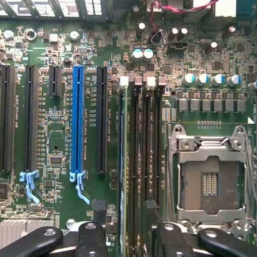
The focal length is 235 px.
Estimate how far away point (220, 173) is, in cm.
20.5
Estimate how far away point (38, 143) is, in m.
0.205
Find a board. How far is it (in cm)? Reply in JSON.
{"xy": [56, 150], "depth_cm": 20.5}
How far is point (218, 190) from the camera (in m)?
0.204
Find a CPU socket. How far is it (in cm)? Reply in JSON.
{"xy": [210, 179], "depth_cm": 20.5}
